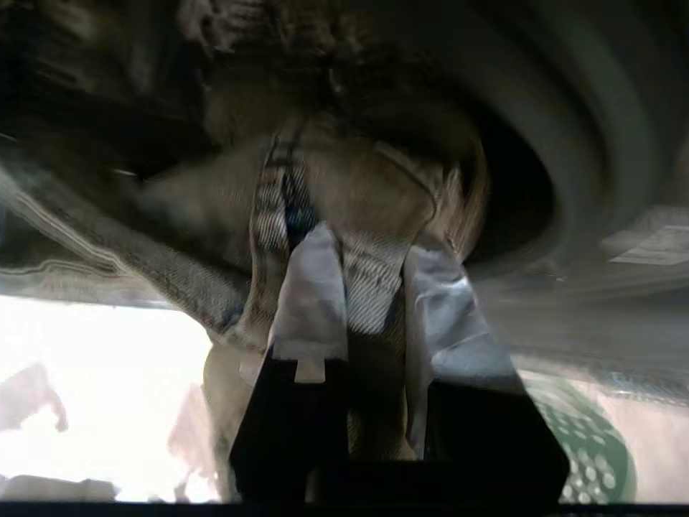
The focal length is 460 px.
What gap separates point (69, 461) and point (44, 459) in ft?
0.115

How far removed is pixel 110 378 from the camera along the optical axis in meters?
0.727

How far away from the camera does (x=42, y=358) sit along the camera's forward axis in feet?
2.288

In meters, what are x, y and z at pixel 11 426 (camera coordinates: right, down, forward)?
(-0.501, 0.252, 0.671)

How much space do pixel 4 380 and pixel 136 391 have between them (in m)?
0.190

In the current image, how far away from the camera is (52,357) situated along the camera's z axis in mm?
702

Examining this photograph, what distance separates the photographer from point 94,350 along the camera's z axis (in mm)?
726

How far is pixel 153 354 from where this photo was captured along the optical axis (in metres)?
0.755

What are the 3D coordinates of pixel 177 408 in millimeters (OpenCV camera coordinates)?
(-277, 248, 756)

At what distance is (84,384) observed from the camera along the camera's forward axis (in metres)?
0.713

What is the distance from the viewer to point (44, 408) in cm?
68.9

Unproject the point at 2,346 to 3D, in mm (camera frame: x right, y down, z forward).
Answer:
(-522, 134, 682)

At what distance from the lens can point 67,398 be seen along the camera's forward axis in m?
0.702

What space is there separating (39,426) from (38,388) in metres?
0.057

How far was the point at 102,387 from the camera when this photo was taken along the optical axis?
0.722 metres
